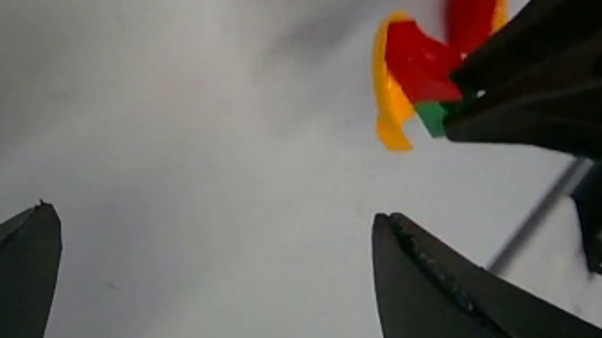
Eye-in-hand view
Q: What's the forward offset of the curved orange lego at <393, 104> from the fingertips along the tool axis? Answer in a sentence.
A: The approach-axis offset between the TCP and the curved orange lego at <393, 104> is 87 mm.
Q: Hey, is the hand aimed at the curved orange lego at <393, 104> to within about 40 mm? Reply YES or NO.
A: NO
